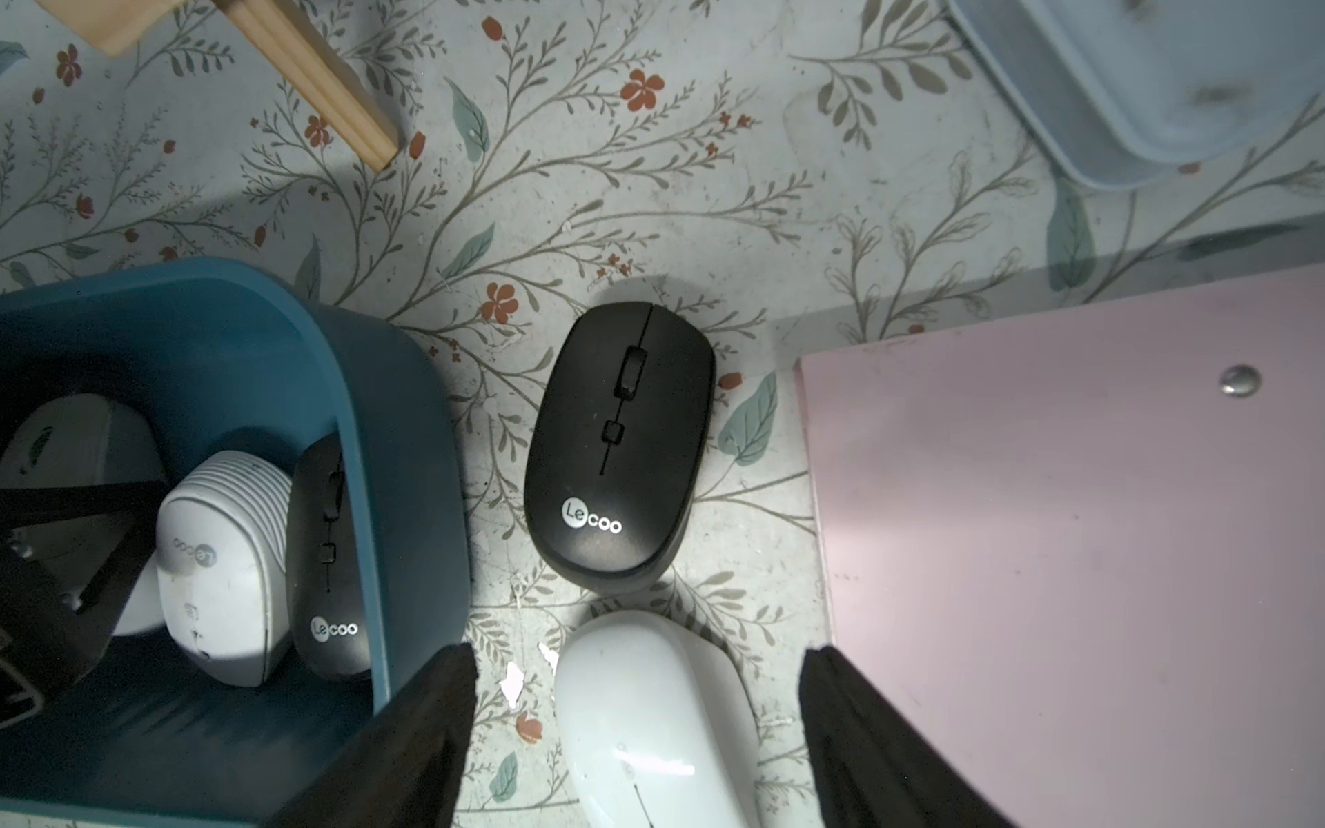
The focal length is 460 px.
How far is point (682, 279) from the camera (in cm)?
17.1
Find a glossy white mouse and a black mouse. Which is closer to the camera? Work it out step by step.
Glossy white mouse: pixel (656, 723), depth ≈ 15.4 cm
Black mouse: pixel (328, 559), depth ≈ 17.5 cm
Compare the depths: 15.4 < 17.5
Closer: glossy white mouse
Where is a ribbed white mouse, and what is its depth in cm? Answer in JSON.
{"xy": [214, 565], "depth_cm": 18.6}
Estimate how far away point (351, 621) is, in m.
0.17
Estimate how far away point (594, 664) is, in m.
0.17
